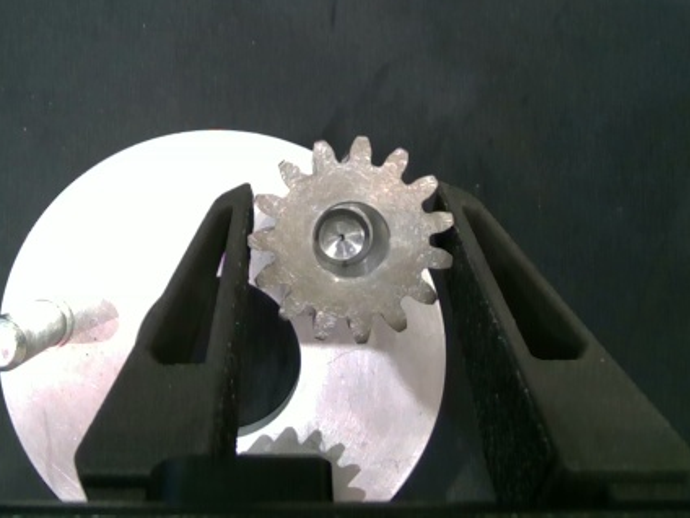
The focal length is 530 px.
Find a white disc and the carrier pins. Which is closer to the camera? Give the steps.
White disc: pixel (59, 404), depth ≈ 16.6 cm
Carrier pins: pixel (43, 328), depth ≈ 14.6 cm
Depths: 14.6 < 16.6
Closer: carrier pins
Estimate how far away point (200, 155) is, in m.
0.16
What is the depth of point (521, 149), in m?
0.16
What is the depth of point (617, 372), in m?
0.07
